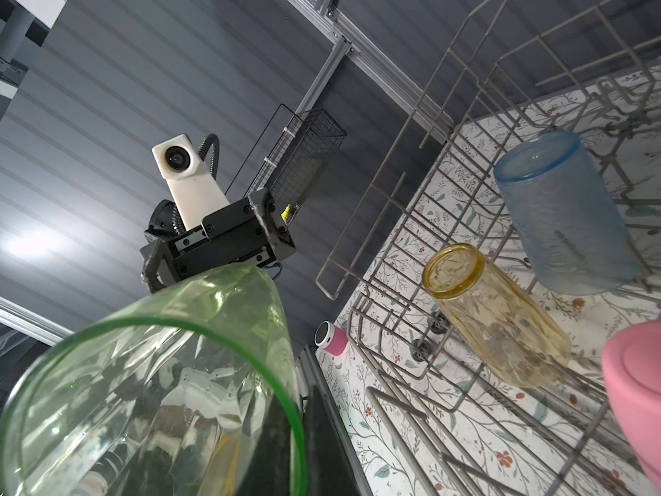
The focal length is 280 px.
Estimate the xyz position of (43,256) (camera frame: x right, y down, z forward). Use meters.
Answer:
(-0.713, 0.020, 0.610)

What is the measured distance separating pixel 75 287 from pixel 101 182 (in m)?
0.263

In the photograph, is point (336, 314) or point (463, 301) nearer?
point (463, 301)

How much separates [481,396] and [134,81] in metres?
0.895

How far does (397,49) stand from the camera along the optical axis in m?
0.709

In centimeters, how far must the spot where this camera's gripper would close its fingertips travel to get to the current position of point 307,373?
73.4

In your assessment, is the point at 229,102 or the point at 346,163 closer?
the point at 229,102

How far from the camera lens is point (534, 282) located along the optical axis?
1.271ft

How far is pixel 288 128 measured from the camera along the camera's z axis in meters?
0.713

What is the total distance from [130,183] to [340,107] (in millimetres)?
584

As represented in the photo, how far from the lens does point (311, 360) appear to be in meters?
0.792

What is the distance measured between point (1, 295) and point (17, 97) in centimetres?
44.8

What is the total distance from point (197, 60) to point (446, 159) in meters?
0.671

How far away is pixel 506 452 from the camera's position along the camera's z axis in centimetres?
34.1

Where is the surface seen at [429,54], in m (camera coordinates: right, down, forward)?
(0.226, -0.425, 0.673)

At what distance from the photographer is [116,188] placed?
63.5 cm

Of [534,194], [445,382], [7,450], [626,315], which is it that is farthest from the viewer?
[445,382]

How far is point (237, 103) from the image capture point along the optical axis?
689 millimetres

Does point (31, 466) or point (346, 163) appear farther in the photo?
point (346, 163)

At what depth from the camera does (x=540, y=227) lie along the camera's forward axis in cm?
29.1

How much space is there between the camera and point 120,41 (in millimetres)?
587

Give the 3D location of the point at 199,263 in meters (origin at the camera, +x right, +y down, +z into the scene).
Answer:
(-0.130, 0.015, 0.261)

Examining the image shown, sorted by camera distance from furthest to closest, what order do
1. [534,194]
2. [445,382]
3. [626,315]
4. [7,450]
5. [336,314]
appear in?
[336,314], [445,382], [626,315], [534,194], [7,450]

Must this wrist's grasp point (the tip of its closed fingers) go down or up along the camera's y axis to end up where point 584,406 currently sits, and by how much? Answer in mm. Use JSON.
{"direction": "down", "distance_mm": 99}

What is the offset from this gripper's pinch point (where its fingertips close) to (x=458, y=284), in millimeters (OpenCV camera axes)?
(129, -17, 179)

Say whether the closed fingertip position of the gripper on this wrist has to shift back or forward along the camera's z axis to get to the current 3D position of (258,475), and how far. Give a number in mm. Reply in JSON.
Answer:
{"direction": "back", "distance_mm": 36}

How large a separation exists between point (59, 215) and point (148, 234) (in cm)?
54.0
